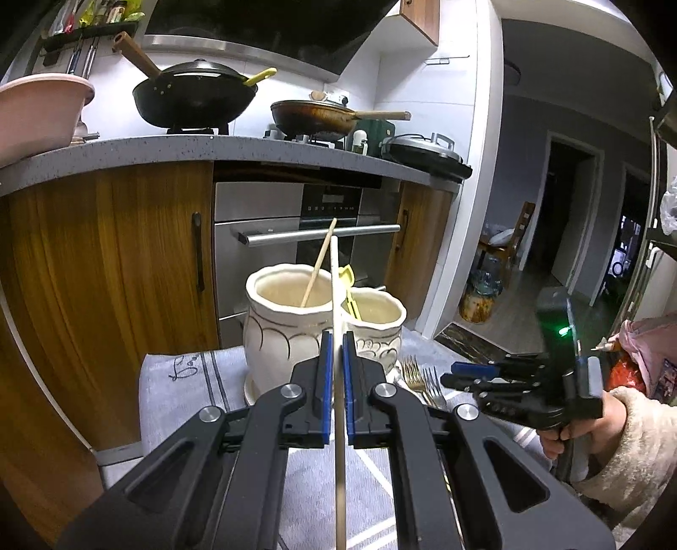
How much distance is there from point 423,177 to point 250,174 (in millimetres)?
594

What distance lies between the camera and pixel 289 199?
0.54 m

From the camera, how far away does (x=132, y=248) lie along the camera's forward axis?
34.2 centimetres

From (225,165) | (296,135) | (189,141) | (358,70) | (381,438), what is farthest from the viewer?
(358,70)

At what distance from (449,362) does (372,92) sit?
1454mm

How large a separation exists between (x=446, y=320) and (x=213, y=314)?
1.25 meters

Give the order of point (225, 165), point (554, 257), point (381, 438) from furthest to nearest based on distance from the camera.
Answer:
1. point (554, 257)
2. point (225, 165)
3. point (381, 438)

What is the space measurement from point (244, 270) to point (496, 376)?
487mm

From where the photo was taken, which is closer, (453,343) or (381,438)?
(381,438)

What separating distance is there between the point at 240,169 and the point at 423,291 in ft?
3.37

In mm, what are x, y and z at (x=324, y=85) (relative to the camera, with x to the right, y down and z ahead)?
(-54, -930, 1014)

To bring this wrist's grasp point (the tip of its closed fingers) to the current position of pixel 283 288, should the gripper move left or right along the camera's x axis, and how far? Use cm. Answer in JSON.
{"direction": "left", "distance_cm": 4.9}

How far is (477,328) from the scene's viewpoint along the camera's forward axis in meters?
1.45

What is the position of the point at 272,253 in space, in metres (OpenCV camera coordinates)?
(-0.138, -0.052, 0.560)

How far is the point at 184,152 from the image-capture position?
32.3cm

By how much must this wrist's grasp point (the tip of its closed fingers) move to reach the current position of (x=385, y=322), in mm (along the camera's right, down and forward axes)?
(58, 17, 164)

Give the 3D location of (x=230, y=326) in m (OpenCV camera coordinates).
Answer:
(-0.237, 0.112, 0.551)

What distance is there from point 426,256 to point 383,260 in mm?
340

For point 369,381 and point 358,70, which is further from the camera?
point 358,70

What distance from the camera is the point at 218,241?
0.46 metres

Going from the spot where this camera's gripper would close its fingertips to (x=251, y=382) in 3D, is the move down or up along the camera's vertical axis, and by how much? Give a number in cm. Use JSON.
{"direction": "down", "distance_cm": 8.2}

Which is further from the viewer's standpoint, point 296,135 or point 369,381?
point 296,135

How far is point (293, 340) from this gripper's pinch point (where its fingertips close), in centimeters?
7.2

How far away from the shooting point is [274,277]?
241 mm

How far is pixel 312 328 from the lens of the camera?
0.20 m

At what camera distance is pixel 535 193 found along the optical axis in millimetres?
2509

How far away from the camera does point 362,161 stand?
0.59 metres
